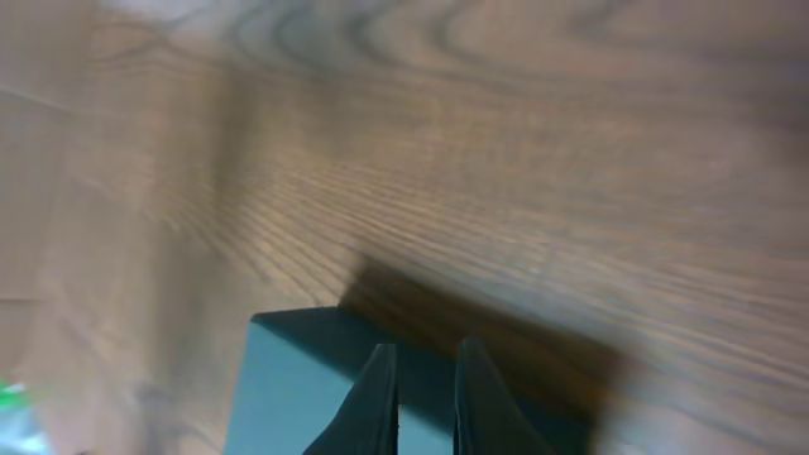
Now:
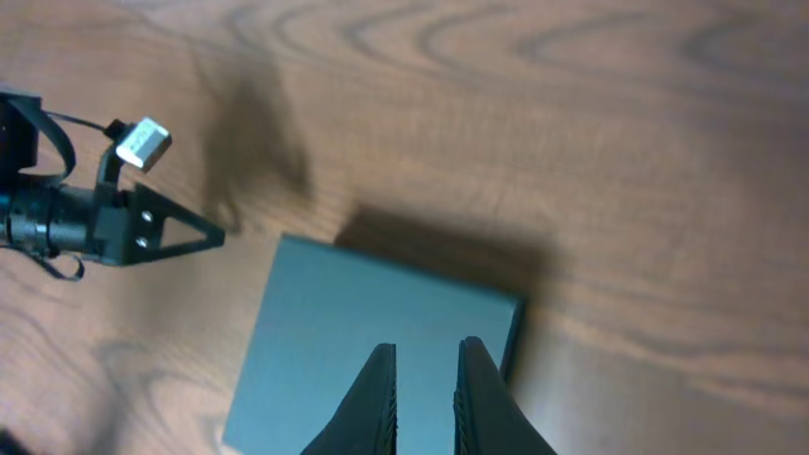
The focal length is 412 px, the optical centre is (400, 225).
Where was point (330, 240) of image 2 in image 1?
[334, 303]
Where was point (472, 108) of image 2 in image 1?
[505, 123]
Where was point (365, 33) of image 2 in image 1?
[370, 29]
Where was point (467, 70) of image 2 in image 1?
[497, 67]
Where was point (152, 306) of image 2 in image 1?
[177, 355]
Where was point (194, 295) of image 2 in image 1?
[209, 349]
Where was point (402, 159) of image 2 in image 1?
[415, 199]
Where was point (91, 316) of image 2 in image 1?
[132, 357]
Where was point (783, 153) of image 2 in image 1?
out of view
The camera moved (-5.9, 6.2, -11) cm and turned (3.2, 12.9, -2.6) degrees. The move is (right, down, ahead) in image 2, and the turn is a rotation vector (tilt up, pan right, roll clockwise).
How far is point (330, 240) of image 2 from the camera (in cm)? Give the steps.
Same point in image 1: (334, 303)
Lens distortion: small
With the camera's turn undone = (334, 303) rotated by (-3.2, -12.9, 2.6) degrees = (228, 328)
Shift in x = 228 − 330 = -102 px
Pixels from centre = 228 − 400 = -172 px
Depth = (focal length × move right − pixels from centre × move ahead) / shift = (412 × (-5.9) − (-172) × (-11)) / (-102) = (-2430.8 − 1892) / (-102) = -4322.8 / (-102) = 42.4 cm
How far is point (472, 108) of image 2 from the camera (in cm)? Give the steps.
Same point in image 1: (505, 123)
Lens distortion: small
With the camera's turn undone = (505, 123) rotated by (-3.2, -12.9, 2.6) degrees = (413, 153)
Shift in x = 413 − 472 = -59 px
Pixels from centre = 413 − 400 = 13 px
Depth = (focal length × move right − pixels from centre × move ahead) / shift = (412 × (-5.9) − 13 × (-11)) / (-59) = (-2430.8 − (-143)) / (-59) = -2287.8 / (-59) = 38.8 cm
